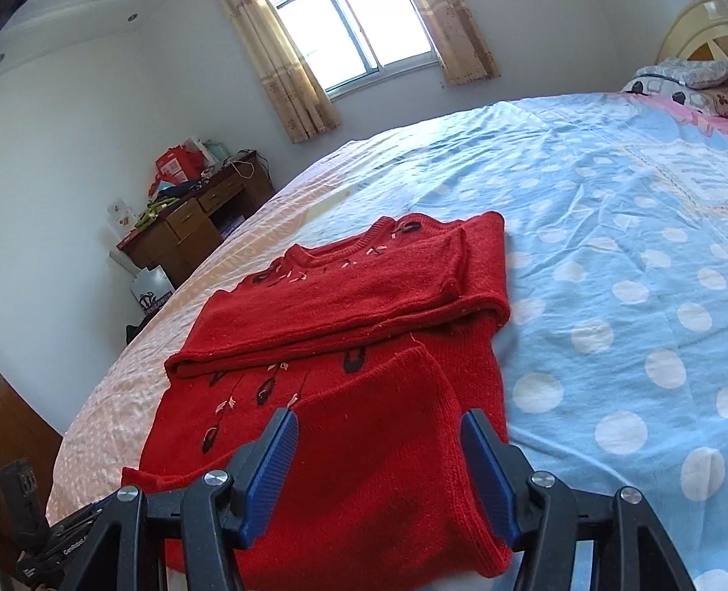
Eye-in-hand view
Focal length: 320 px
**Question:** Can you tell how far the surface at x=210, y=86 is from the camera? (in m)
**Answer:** About 1.986m.

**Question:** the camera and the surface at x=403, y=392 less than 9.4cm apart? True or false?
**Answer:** False.

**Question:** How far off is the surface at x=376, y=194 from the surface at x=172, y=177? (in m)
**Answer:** About 2.143m.

